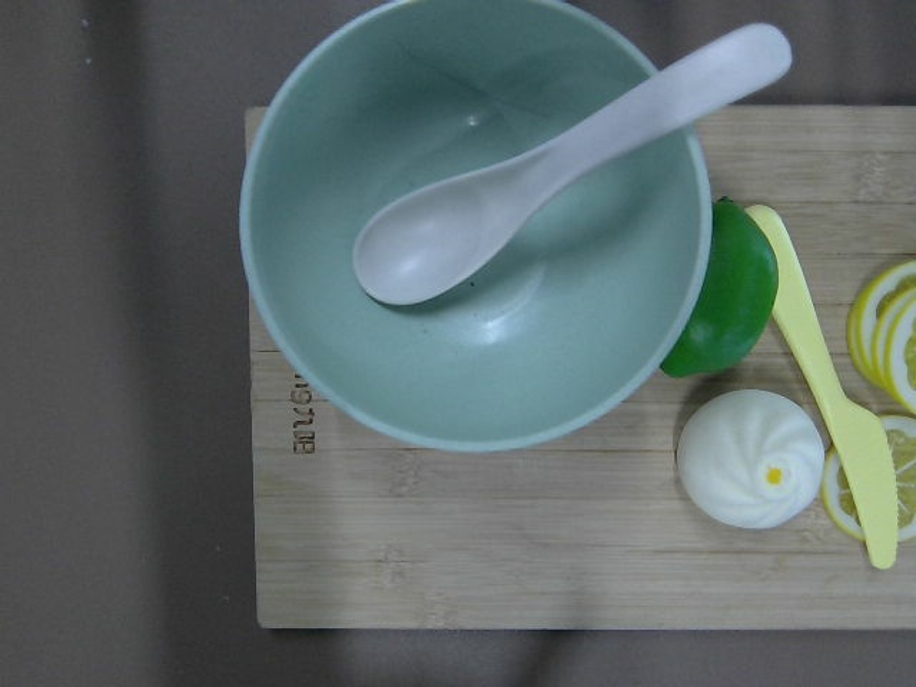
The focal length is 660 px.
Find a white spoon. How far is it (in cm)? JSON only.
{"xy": [437, 235], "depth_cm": 23.1}
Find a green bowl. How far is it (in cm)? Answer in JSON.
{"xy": [424, 92], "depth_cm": 22.5}
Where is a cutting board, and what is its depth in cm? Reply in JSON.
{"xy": [577, 530], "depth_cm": 30.3}
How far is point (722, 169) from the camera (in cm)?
29.3
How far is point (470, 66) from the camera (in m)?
0.219
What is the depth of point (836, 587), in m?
0.305
